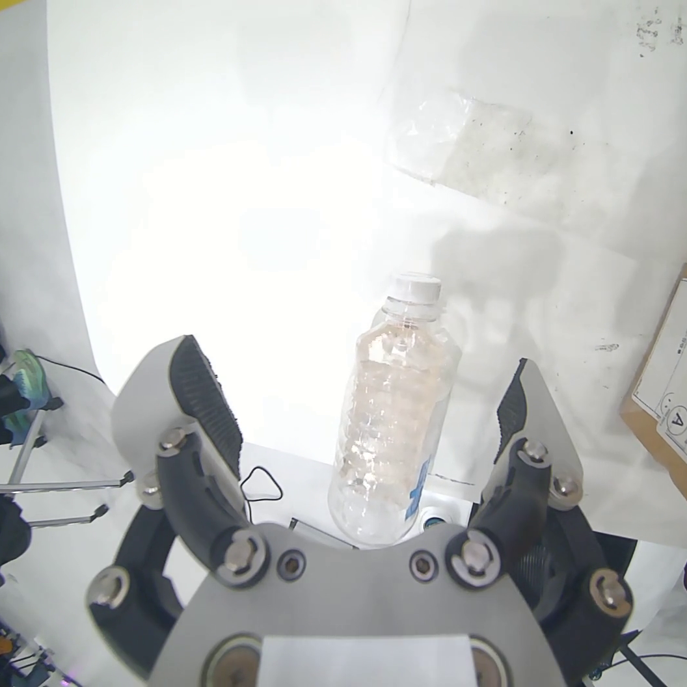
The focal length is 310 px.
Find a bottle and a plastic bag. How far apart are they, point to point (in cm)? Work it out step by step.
Bottle: pixel (398, 417), depth ≈ 18.4 cm
Plastic bag: pixel (460, 146), depth ≈ 17.1 cm
Difference in the image plane ≈ 15.8 cm
Depth difference = 18.4 - 17.1 = 1.3 cm
Total distance = √(difference in the image plane² + depth difference²) = √(15.8² + 1.3²) = 15.9 cm
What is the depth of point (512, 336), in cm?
20.1
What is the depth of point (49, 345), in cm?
122.4
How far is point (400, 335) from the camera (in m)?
0.180
